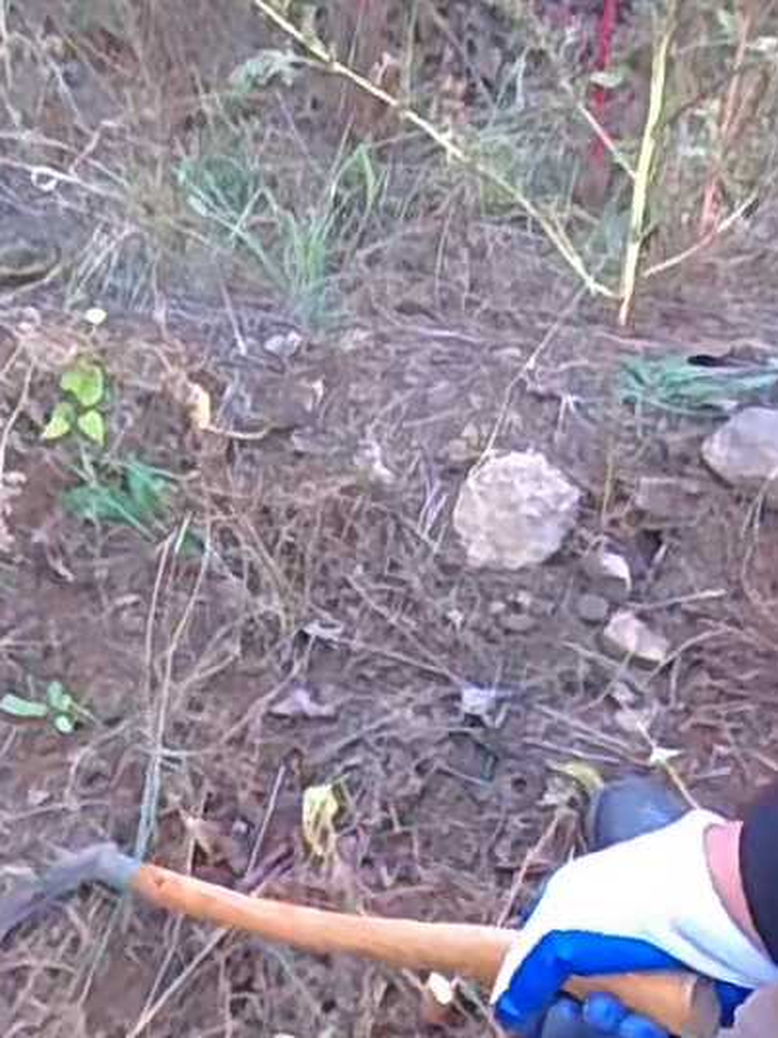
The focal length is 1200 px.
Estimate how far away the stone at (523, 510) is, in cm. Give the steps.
Edges: (452, 509), (579, 509)
Actual span ≈ 11.4 cm
Apparent span = 579 - 452 = 127 px
Distance from the camera = focal length × actual span / apparent span = 1200 × 11.4 / 127 = 107.7 cm
